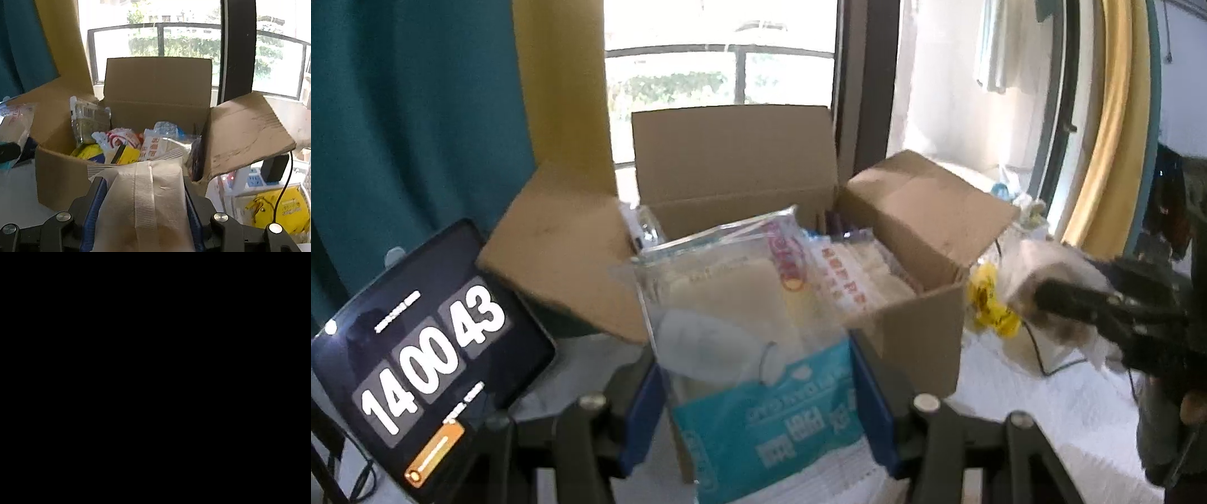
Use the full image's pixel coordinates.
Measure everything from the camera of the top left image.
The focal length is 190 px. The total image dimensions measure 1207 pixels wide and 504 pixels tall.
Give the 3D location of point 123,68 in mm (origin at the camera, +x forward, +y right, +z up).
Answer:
(453, -76, 142)

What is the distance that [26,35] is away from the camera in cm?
33.2

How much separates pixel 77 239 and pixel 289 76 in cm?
215.3

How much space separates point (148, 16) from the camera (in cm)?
158.9

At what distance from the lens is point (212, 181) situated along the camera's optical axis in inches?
15.03

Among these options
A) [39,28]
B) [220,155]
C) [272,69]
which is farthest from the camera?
[272,69]

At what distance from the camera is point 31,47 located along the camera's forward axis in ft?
1.16

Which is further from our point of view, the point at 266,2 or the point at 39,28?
the point at 266,2

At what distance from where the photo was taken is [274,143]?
201mm

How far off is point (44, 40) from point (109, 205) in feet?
1.37

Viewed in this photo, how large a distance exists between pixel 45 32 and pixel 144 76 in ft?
0.86

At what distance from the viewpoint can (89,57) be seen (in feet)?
6.23

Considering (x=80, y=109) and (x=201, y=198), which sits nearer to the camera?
(x=201, y=198)

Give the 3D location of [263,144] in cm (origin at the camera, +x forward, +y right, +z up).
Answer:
(21.2, 13.6, -2.2)

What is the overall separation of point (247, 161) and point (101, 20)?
1963 mm

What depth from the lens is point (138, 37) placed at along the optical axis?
5.612 ft

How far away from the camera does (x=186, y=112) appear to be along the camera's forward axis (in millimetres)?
427
